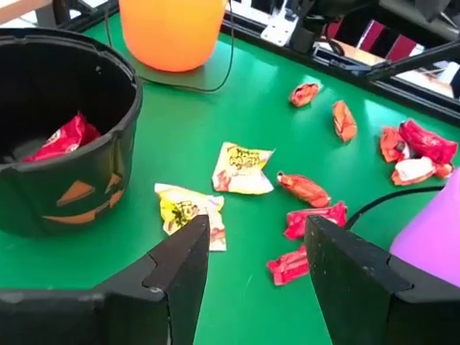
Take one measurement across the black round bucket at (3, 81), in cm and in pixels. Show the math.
Real span ≈ 19.2 cm
Opposite edges: (25, 29), (25, 235)
Apparent span = 235 - 29 = 206 px
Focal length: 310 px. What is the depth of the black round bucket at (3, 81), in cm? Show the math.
Depth = focal length * real span / apparent span = 310 * 19.2 / 206 = 28.9 cm
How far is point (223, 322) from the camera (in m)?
0.29
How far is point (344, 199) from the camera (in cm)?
41.3
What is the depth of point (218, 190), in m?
0.38
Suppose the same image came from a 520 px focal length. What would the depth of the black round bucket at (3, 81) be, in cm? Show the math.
Depth = focal length * real span / apparent span = 520 * 19.2 / 206 = 48.5 cm
